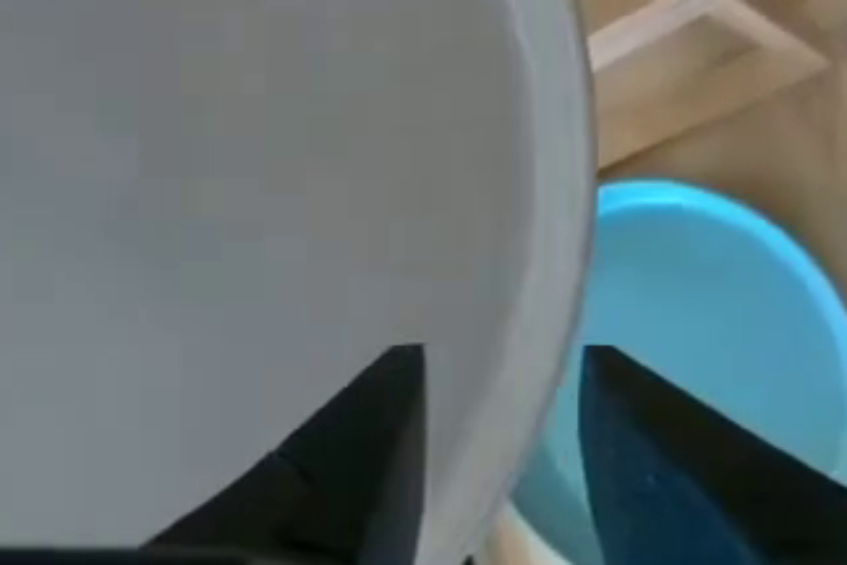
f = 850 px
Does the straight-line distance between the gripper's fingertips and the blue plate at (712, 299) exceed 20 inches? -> No
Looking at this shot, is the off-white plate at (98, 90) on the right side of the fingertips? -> No
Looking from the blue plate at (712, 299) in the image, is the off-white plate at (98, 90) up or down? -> up
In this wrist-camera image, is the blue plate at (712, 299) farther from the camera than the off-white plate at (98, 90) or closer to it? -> farther
